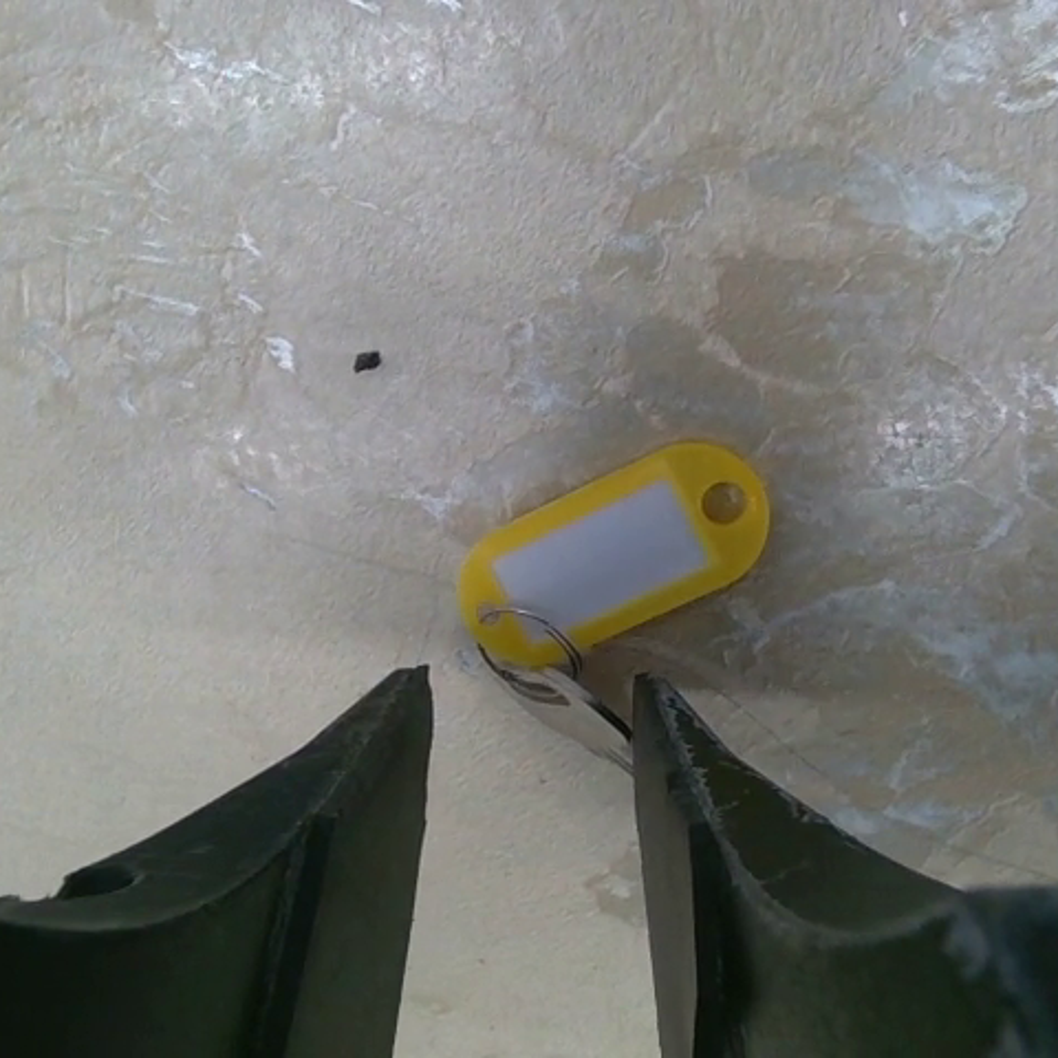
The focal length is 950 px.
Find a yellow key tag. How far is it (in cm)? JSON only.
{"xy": [646, 538], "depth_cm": 13.8}
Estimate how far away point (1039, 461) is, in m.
0.128
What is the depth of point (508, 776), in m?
0.173
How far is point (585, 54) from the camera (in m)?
0.115
